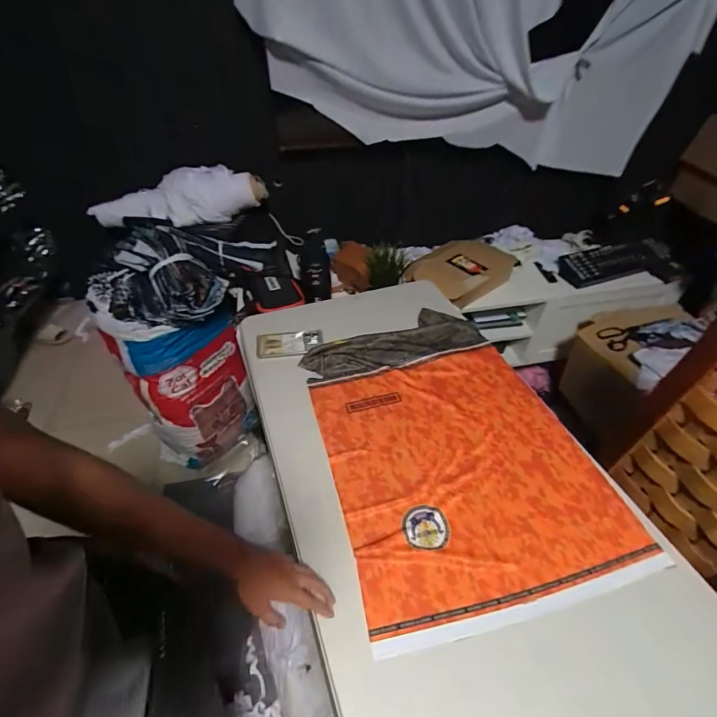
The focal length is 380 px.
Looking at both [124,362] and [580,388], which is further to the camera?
[580,388]

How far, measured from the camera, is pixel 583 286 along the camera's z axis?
1.330m

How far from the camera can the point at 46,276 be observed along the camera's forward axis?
1.948 meters

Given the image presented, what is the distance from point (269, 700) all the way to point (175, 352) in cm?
102.0

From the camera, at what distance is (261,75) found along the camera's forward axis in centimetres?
91.8

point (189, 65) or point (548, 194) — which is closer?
point (189, 65)

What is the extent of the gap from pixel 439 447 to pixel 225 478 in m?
1.039

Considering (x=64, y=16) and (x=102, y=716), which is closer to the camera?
(x=102, y=716)

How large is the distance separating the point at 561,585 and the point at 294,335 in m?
0.756

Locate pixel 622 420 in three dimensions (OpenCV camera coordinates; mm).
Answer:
(894, 210, 1286)

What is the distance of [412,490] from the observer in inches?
28.46

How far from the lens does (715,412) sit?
0.697 m

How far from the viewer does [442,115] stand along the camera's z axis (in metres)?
1.132

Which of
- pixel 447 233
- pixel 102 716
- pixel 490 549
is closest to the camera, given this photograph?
pixel 102 716

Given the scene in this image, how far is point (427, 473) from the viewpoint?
74.4 cm

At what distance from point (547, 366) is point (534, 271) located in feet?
1.478

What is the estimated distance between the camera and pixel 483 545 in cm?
64.5

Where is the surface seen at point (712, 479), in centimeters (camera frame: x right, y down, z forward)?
(69.2, 23.7, 74.2)

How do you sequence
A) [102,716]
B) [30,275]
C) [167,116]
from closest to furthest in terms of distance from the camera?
[102,716]
[167,116]
[30,275]

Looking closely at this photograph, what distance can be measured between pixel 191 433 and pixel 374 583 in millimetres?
1017

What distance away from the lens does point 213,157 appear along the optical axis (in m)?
1.084

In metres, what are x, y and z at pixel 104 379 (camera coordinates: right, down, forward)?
(-1.435, 0.118, 2.146)

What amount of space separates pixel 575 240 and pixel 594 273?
236 mm
